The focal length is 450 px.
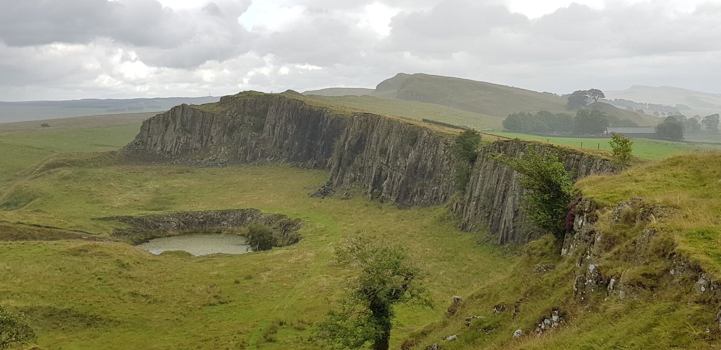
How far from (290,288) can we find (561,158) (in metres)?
30.2

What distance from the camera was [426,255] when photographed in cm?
5186

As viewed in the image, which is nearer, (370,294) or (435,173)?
(370,294)

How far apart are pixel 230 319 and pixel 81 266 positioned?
21.5 m

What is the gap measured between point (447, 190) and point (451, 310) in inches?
1661

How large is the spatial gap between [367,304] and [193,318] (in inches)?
894

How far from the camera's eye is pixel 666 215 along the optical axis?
1799 centimetres

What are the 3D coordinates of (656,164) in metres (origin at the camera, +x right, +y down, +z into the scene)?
(18.79, -0.66, 28.49)

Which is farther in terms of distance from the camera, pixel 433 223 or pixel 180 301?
pixel 433 223

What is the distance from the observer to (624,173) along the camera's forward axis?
27335 mm

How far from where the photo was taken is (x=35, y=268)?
47523 millimetres

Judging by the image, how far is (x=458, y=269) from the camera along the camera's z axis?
46.7 meters

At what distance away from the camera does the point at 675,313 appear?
520 inches

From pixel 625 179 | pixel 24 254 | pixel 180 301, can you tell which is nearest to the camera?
pixel 625 179

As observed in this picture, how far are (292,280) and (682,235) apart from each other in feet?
126

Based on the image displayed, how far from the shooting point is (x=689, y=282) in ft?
45.6

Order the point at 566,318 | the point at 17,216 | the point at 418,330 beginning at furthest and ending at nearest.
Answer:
1. the point at 17,216
2. the point at 418,330
3. the point at 566,318

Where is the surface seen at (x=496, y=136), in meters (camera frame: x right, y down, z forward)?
(22.57, -6.40, 74.26)

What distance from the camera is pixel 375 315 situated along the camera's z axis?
24.2 metres

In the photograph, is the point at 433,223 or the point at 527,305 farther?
the point at 433,223

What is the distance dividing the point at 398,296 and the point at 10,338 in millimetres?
18533

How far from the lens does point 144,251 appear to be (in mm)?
61107

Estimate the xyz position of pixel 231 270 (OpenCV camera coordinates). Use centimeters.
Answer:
(-1509, 1110, 5245)
